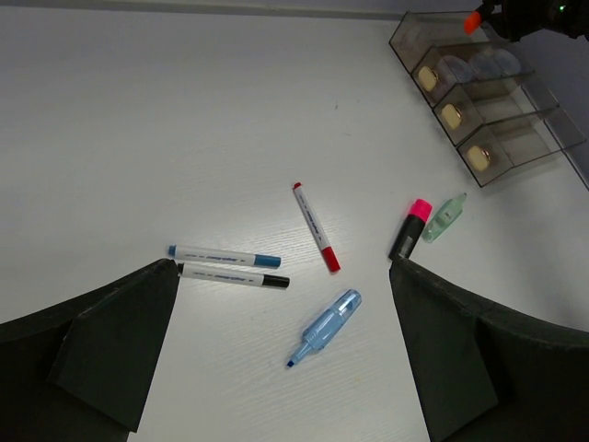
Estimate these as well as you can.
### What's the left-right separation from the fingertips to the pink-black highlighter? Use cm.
Right 16.3 centimeters.

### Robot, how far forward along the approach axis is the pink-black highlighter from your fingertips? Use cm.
About 22.1 centimeters.

